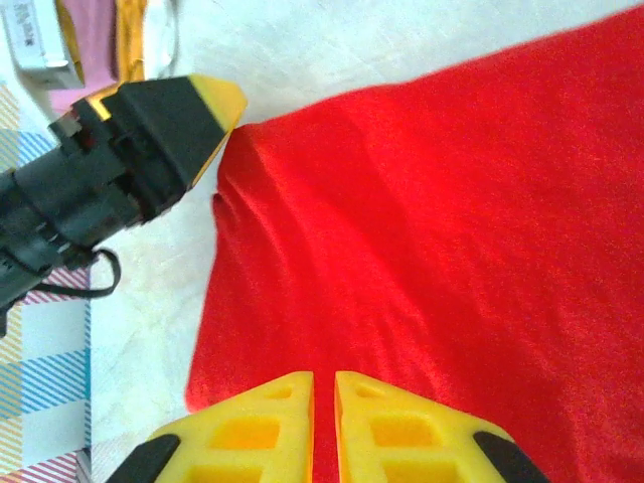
the red cloth at <453, 222> rearward offset from the surface at <282, 394>: 8.7cm
the surface at <197, 144> z-depth: 20.9cm
the surface at <101, 227> distance from the red cloth at <453, 222>: 17.5cm
deeper object, the surface at <440, 37> vs the surface at <101, 227>: The surface at <101, 227>
the surface at <71, 144> vs the surface at <543, 84> nearer camera: The surface at <543, 84>
the surface at <581, 15> range from camera: 14.0cm
measured distance the surface at <440, 37> to the surface at <197, 144>: 13.0cm
